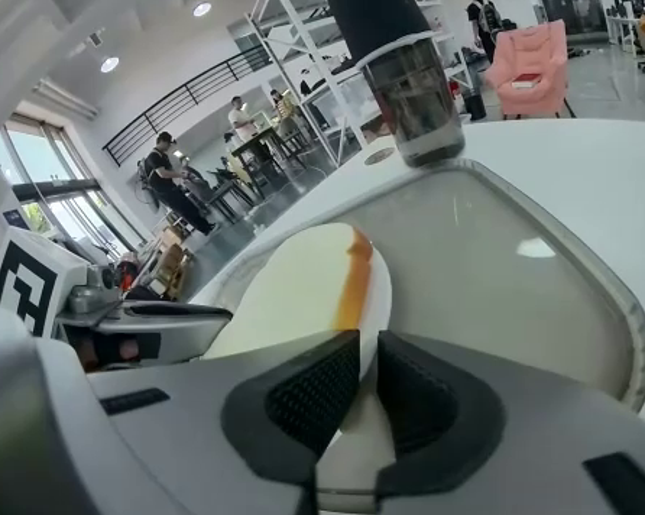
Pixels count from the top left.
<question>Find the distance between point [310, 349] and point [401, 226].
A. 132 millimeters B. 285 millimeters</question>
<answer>A</answer>
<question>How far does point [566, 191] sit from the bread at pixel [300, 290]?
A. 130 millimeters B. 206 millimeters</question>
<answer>B</answer>
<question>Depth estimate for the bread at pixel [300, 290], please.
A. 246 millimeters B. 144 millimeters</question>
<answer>B</answer>
